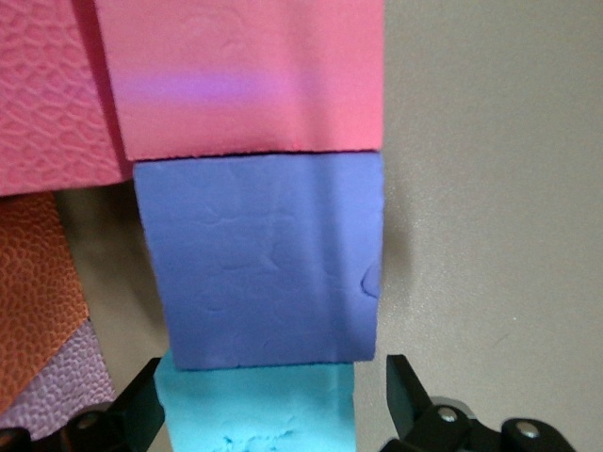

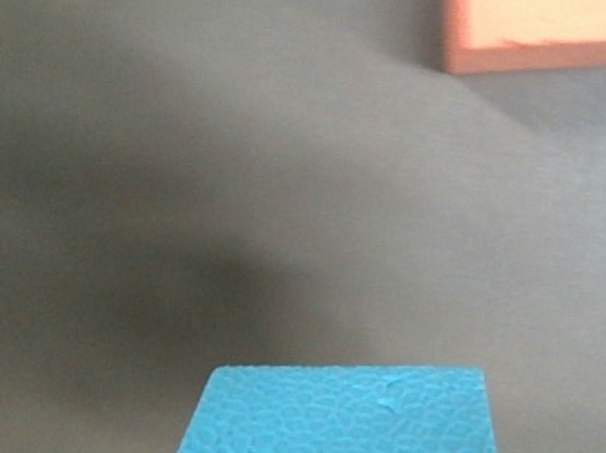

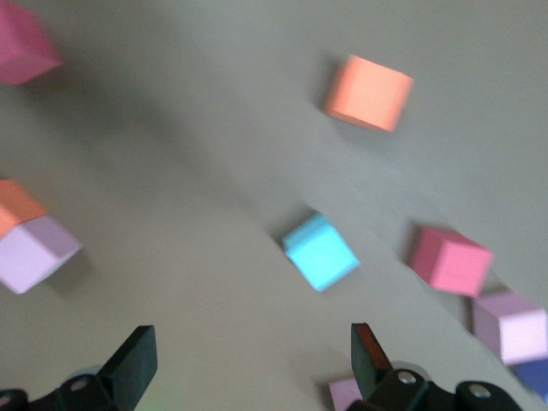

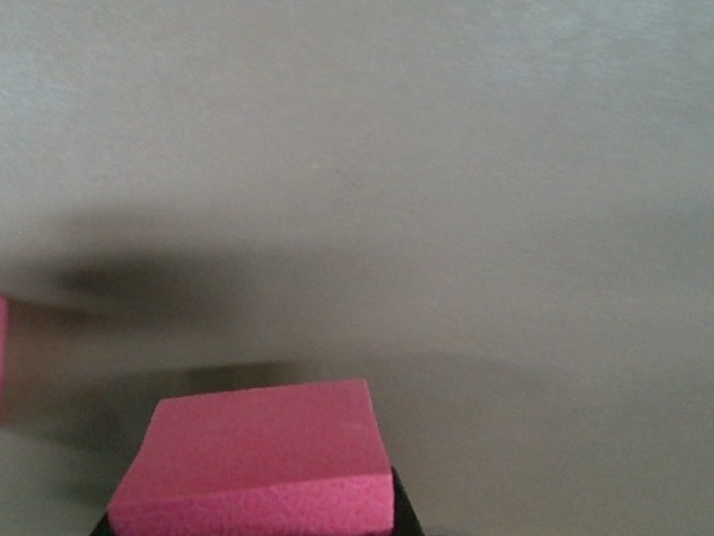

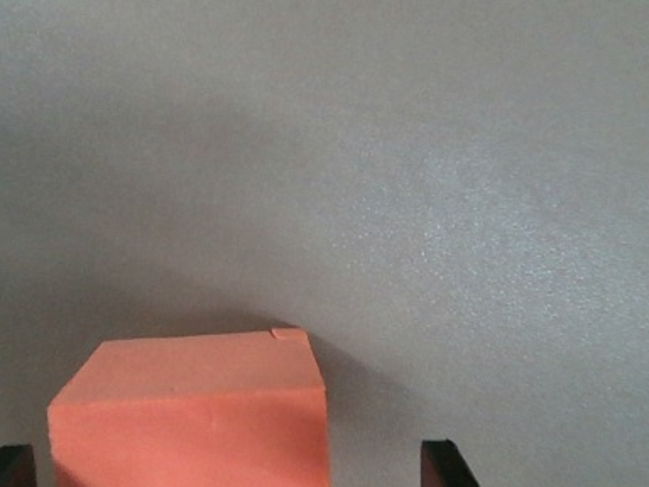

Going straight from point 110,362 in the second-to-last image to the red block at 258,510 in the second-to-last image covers 0.14 m.
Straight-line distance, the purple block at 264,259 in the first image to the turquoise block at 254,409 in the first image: 0.05 m.
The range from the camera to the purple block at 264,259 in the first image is 0.09 m.
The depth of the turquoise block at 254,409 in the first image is 0.11 m.
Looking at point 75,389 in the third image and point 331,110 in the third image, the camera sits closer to point 75,389 in the third image.
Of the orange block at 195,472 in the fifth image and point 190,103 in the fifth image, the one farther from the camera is point 190,103 in the fifth image.
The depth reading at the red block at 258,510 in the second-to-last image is 0.12 m.
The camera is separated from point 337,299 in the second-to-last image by 0.23 m.
